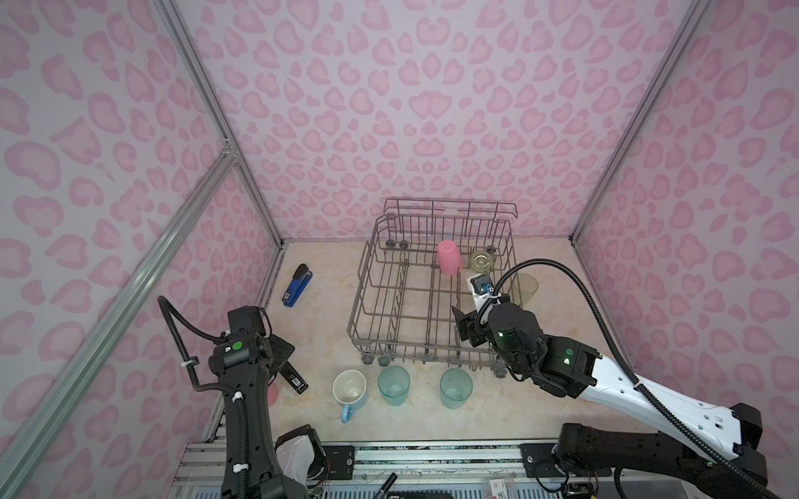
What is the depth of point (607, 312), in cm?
106.4
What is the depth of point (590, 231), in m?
1.183
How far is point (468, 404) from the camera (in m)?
0.834
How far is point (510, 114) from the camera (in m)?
0.911
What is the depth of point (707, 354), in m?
0.734
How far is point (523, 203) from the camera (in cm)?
114.1
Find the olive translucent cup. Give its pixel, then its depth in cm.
(528, 283), 98.4 cm
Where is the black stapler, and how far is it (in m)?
(296, 381), 0.843 m
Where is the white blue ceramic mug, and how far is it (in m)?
(349, 388), 0.850 m
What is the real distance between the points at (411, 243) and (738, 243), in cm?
86.4
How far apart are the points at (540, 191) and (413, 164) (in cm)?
46.7
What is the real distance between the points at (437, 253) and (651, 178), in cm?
64.4
